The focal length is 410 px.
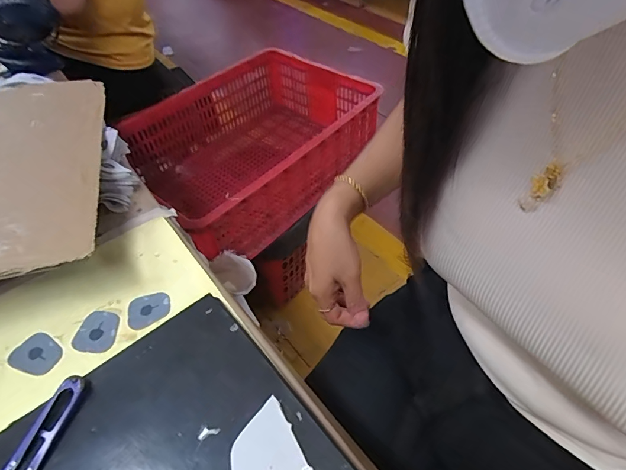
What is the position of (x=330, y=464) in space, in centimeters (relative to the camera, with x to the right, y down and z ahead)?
(1.1, 15.1, 26.7)

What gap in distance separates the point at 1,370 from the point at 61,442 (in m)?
0.109

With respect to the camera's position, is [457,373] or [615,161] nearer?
[615,161]

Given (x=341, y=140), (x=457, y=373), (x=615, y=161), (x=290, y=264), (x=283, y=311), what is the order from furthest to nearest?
1. (x=283, y=311)
2. (x=290, y=264)
3. (x=341, y=140)
4. (x=457, y=373)
5. (x=615, y=161)

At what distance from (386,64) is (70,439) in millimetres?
2385

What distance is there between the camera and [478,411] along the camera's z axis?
13.57 inches

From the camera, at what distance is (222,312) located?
342 millimetres

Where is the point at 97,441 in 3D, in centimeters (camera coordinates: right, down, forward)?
(-14.7, 14.0, 27.7)

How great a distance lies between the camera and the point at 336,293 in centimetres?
43.3

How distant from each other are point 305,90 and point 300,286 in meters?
0.581

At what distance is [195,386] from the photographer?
30.6cm

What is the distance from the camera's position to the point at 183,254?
1.341 ft

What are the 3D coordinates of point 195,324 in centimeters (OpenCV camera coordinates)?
(-9.7, 7.4, 33.6)

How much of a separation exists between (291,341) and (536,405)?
0.901 meters

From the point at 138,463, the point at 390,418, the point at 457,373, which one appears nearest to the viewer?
the point at 138,463

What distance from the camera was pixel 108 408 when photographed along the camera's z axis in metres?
0.291

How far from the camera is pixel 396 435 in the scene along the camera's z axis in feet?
1.392

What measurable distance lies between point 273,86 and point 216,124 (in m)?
0.212

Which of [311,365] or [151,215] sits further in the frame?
[311,365]

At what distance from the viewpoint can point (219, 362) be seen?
0.317 metres

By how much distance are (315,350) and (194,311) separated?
865mm

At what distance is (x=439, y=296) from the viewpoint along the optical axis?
0.410 meters

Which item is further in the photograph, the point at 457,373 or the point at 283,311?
the point at 283,311
